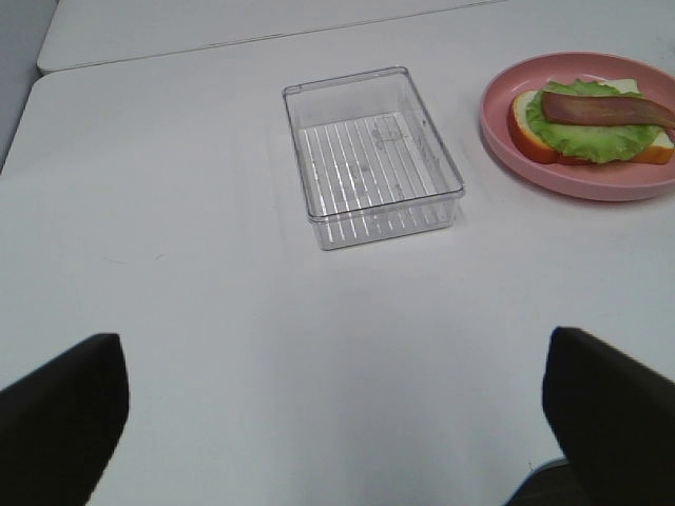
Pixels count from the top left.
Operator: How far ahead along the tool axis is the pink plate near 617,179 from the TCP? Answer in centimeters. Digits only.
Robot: 36.1
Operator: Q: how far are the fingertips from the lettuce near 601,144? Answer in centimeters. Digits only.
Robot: 44.8
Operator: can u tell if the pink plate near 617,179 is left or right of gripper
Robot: right
